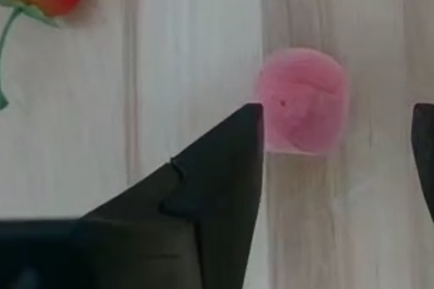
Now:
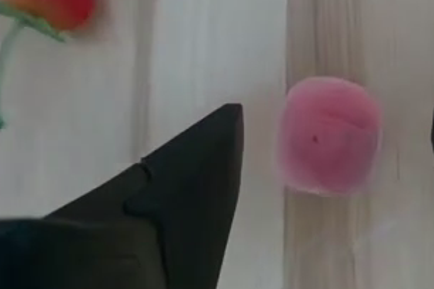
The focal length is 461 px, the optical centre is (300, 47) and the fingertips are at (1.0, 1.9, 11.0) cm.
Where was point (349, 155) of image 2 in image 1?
[317, 118]
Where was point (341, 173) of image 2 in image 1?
[310, 135]
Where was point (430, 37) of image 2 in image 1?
[396, 8]
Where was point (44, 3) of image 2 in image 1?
out of view
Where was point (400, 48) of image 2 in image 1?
[368, 20]
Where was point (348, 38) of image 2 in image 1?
[319, 13]
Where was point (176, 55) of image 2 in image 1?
[160, 37]
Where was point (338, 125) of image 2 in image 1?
[309, 92]
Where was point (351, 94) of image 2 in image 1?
[320, 63]
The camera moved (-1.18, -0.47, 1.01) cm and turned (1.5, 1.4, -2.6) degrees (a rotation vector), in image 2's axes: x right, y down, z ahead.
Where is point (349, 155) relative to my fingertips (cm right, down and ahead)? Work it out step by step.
Match in image 1: (317, 118)
Lens distortion: small
With the camera's turn undone = (317, 118) rotated by (-1.5, -1.4, 2.6) degrees = (302, 131)
Disparity in x = 302 - 349 = -47 px
Pixels from centre = 302 - 300 = 2 px
Depth = (focal length × move right - pixels from centre × move ahead) / disparity = (461 × (-1.18) - 2 × 1.01) / (-47) = (-543.98 - 2.02) / (-47) = -546 / (-47) = 11.6 cm
Right of the camera = (x - centre x) × depth / focal length = (349 - 300) × 11.6 / 461 = 1.2 cm
Down from the camera = (y - centre y) × depth / focal length = (155 - 47) × 11.6 / 461 = 2.7 cm
Offset = (right, down, depth) - fingertips = (1.2, 2.7, 11.6) - (1.0, 1.9, 11.0) = (0.2, 0.8, 0.6) cm
Would the fingertips close on that exact spot? yes
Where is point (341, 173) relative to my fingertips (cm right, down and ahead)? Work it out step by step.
Match in image 1: (310, 135)
Lens distortion: small
With the camera's turn undone = (310, 135) rotated by (-1.5, -1.4, 2.6) degrees = (294, 148)
Disparity in x = 294 - 341 = -47 px
Pixels from centre = 294 - 300 = -6 px
Depth = (focal length × move right - pixels from centre × move ahead) / disparity = (461 × (-1.18) - (-6) × 1.01) / (-47) = (-543.98 - (-6.06)) / (-47) = -537.92 / (-47) = 11.4 cm
Right of the camera = (x - centre x) × depth / focal length = (341 - 300) × 11.4 / 461 = 1.0 cm
Down from the camera = (y - centre y) × depth / focal length = (173 - 47) × 11.4 / 461 = 3.1 cm
Offset = (right, down, depth) - fingertips = (1.0, 3.1, 11.4) - (1.0, 1.9, 11.0) = (0.0, 1.2, 0.4) cm
Would the fingertips close on that exact spot? maybe
